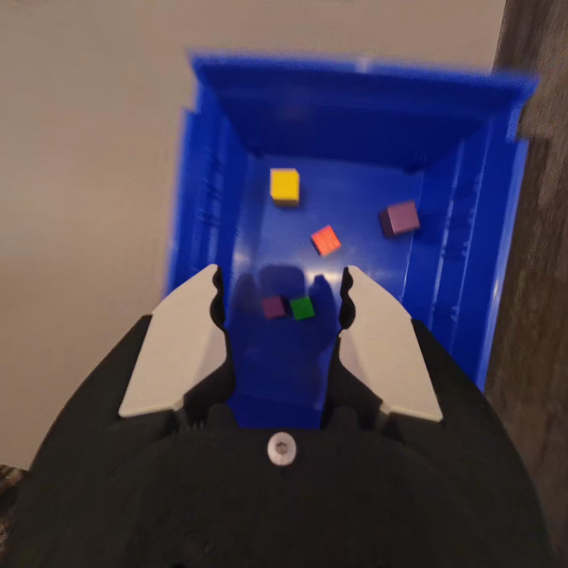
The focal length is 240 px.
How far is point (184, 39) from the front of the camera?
10.08 inches

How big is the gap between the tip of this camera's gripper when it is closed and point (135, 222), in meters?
0.221

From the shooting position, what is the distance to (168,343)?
7.7cm

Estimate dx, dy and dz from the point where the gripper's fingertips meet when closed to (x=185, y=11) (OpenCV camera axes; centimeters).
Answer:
(-10.5, -28.1, 11.1)

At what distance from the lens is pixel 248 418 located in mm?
232

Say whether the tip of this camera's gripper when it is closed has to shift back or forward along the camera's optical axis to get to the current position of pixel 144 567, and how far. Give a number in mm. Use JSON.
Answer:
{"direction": "back", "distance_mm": 108}

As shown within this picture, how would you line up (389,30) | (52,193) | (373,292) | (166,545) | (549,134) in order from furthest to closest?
(549,134) → (52,193) → (389,30) → (373,292) → (166,545)

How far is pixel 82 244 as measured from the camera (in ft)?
0.914

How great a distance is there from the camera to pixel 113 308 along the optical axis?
27.9 cm

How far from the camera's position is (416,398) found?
63 mm

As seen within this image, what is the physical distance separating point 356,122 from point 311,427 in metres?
0.279

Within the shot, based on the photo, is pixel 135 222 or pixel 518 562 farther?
pixel 135 222

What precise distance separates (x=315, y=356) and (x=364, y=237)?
0.137 meters

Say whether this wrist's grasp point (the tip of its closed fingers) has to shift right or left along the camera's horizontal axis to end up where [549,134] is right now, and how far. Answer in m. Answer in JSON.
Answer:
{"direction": "right", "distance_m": 0.995}

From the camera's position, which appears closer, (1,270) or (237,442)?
(237,442)

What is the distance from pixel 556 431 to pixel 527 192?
3.060 feet

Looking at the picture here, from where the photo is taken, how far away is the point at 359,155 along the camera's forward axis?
23.0 centimetres

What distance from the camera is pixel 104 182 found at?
273mm

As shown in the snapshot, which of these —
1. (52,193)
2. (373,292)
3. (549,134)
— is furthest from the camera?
(549,134)

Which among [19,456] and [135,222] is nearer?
[135,222]

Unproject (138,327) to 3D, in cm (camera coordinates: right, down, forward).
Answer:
(-5.1, 1.5, 8.3)

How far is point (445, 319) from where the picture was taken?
0.183m

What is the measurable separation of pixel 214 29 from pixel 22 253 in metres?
0.336

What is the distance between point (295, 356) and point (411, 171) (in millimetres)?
223

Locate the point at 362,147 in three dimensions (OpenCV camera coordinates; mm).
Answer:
(72, -125, 218)

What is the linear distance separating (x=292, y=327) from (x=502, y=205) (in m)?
0.193

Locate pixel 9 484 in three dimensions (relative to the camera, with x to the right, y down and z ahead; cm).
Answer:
(-37.7, 27.6, 32.7)
